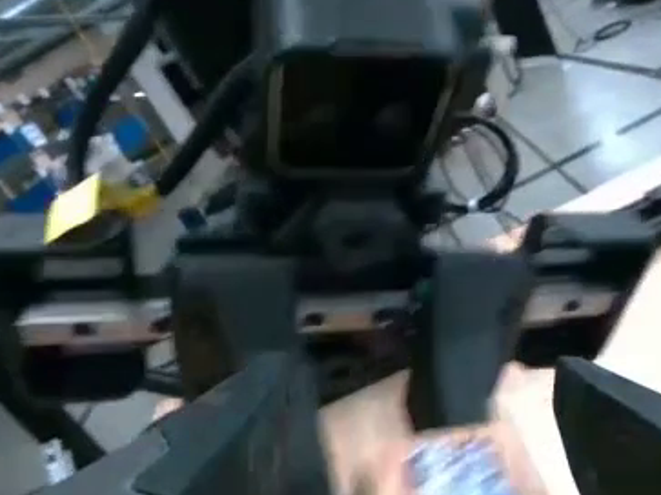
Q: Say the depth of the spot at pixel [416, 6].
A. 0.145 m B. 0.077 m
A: A
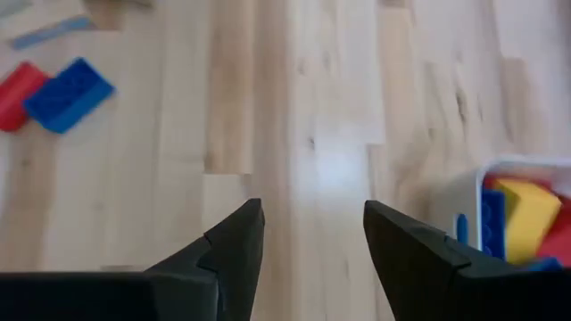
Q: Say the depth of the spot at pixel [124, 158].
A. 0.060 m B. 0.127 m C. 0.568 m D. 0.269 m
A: D
